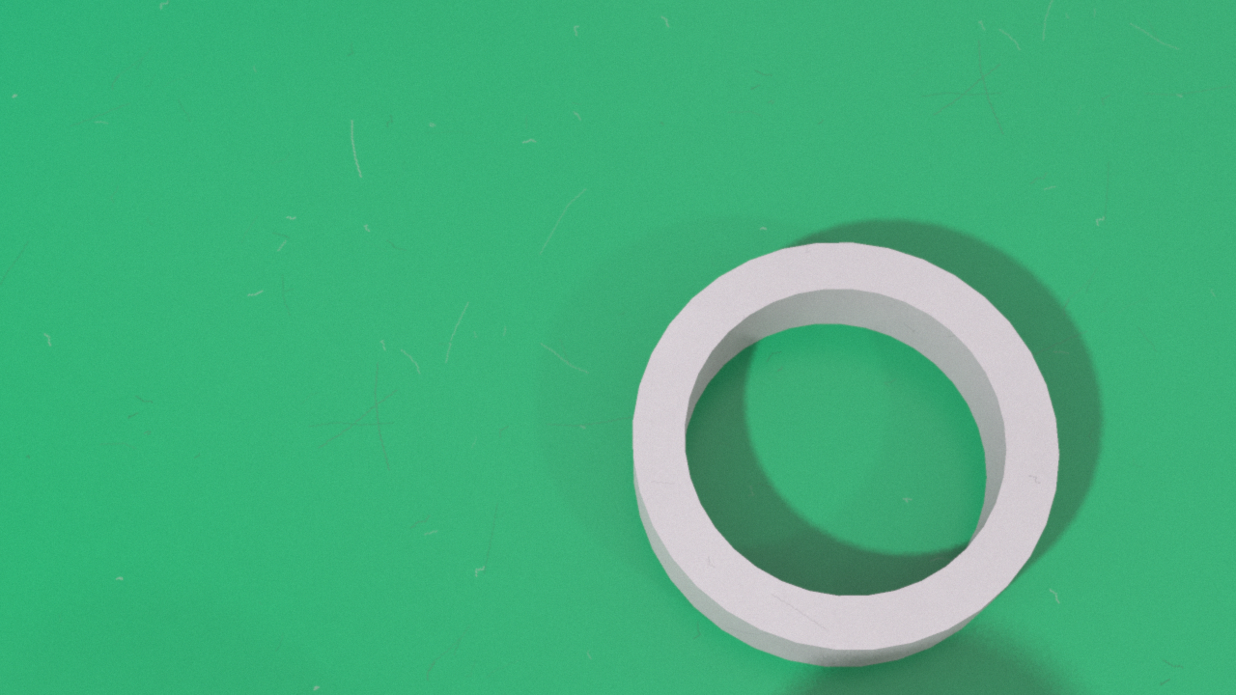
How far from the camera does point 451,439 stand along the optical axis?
41.8 centimetres

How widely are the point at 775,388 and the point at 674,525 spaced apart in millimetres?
55

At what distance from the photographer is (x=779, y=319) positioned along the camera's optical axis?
16.42 inches

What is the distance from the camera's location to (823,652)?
38.0 cm

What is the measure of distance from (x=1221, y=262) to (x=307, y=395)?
0.24 m

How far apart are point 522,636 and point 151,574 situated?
0.306 feet

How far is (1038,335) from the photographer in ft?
1.39

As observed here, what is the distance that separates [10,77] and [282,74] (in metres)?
0.07

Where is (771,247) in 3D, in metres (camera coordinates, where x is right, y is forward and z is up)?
(0.040, 0.435, 0.026)

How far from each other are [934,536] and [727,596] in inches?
2.40

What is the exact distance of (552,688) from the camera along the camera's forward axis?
1.300ft

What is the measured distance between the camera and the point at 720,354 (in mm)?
412

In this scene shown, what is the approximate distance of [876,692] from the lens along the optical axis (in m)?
0.40

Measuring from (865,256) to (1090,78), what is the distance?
9.5cm

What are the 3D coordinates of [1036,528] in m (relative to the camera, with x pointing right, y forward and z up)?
(0.097, 0.383, -0.042)

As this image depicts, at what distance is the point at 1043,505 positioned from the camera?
38.5cm

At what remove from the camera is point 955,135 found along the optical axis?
1.460 feet

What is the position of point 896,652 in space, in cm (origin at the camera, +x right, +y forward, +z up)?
(6.5, 38.4, -7.1)

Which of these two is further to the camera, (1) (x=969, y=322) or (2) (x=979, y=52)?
(2) (x=979, y=52)

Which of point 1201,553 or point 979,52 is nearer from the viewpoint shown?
point 1201,553
